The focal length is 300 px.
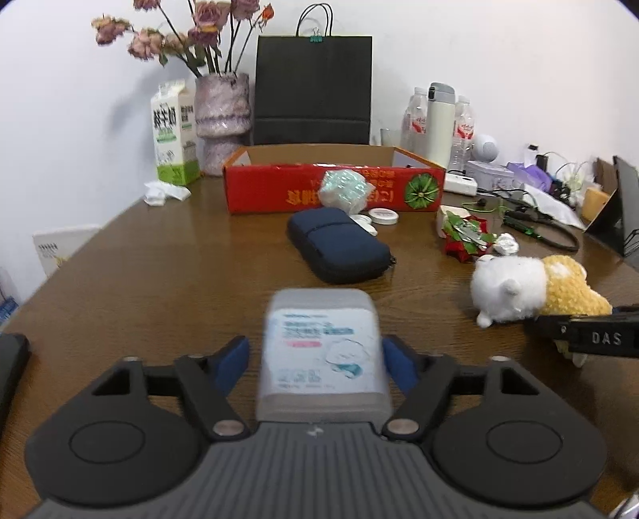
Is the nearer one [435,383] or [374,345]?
[435,383]

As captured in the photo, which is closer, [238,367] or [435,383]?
[435,383]

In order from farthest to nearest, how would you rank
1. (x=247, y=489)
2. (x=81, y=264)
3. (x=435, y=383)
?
(x=81, y=264)
(x=435, y=383)
(x=247, y=489)

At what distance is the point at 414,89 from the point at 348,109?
22.0 centimetres

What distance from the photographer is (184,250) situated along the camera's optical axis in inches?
12.55

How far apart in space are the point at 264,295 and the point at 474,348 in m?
0.174

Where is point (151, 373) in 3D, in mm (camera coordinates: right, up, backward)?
(-55, -35, -84)

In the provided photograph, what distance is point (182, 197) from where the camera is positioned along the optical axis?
0.488 metres

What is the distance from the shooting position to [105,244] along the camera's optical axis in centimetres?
33.9

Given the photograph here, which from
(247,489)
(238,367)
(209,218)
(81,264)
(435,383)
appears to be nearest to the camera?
(247,489)

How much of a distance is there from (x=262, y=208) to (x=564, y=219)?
599mm

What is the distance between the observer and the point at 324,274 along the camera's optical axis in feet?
0.857

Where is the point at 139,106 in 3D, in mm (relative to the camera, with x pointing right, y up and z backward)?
(-485, 440, -618)

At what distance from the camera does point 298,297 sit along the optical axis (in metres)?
0.164

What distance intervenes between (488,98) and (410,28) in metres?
0.289

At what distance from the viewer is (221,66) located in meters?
0.535

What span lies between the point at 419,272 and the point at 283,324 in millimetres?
185

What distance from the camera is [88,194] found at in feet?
2.385

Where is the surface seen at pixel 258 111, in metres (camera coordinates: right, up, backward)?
(-0.126, 0.333, -0.566)

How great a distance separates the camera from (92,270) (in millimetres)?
279

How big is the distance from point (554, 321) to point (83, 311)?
395 millimetres

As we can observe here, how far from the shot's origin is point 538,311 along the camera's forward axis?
19.2 centimetres

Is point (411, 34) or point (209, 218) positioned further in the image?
point (411, 34)
